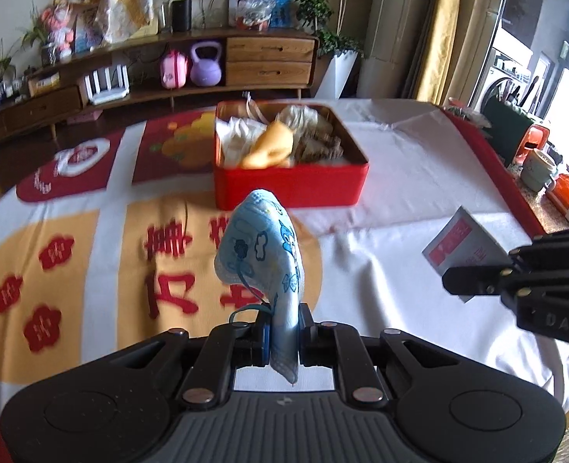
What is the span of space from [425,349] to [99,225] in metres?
0.353

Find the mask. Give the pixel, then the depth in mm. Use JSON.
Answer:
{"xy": [260, 249], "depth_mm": 147}

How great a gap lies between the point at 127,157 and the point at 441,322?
48.0 cm

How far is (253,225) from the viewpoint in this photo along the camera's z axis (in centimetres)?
15.2

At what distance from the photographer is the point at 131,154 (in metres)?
0.402

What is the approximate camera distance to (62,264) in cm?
25.6

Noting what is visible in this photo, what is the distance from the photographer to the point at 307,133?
1.242 feet

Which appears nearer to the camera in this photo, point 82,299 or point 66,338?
point 66,338

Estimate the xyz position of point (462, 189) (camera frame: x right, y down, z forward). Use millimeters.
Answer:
(311, -76, 433)

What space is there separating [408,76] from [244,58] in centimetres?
101.0

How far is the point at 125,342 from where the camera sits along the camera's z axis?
0.704ft

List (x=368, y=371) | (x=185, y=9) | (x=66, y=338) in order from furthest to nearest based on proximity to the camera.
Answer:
(x=185, y=9), (x=66, y=338), (x=368, y=371)

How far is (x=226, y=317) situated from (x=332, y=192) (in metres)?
0.190

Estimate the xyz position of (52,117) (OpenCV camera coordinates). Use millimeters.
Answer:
(-1334, -674, 1173)

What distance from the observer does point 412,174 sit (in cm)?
44.2

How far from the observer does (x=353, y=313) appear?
0.855ft

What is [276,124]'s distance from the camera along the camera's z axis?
348 millimetres

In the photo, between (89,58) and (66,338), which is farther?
(89,58)
